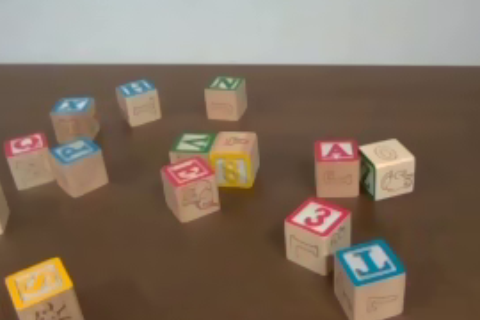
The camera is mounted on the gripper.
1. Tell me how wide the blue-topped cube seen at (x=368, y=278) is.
4 cm
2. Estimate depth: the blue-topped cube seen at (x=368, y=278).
30 cm
